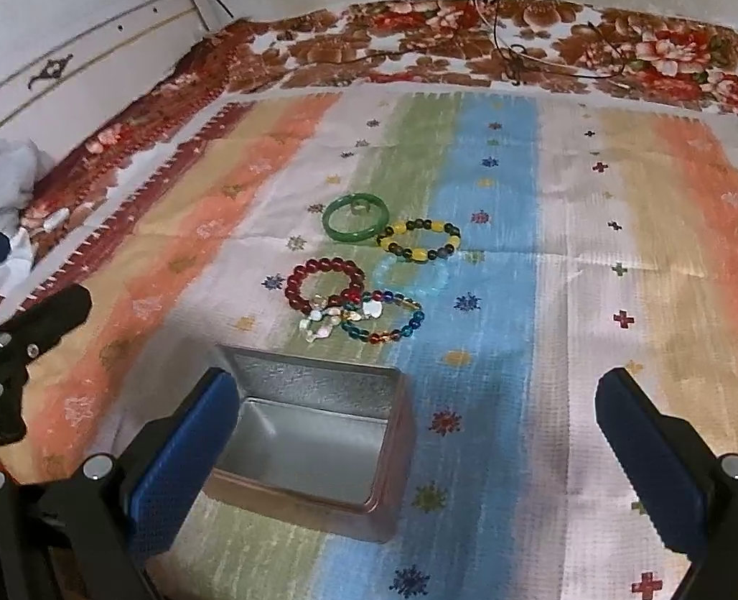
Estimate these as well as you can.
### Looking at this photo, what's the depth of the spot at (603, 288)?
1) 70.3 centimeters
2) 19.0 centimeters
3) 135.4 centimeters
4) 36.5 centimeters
4

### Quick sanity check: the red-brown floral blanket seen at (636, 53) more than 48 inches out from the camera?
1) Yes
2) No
2

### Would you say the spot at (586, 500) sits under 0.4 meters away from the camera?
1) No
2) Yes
2

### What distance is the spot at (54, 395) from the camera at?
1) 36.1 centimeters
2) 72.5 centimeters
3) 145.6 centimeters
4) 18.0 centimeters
1

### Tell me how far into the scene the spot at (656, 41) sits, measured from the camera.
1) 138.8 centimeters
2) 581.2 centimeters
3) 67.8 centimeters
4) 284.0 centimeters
3

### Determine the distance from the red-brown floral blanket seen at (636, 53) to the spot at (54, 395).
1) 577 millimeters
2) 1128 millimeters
2

